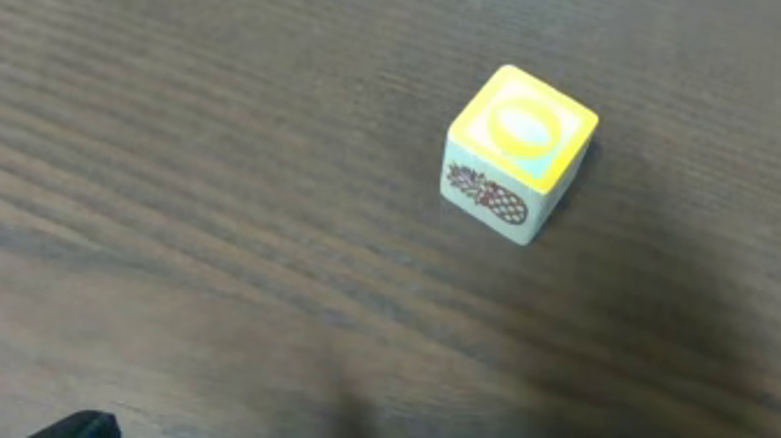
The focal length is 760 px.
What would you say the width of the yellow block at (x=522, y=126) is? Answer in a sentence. I'd estimate 3.0 cm.
